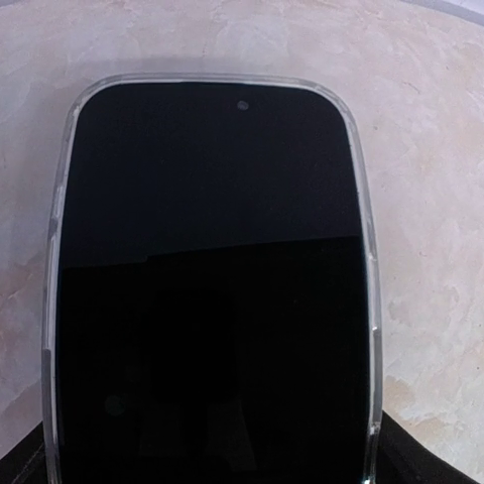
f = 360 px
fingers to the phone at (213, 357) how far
about 3.7 centimeters
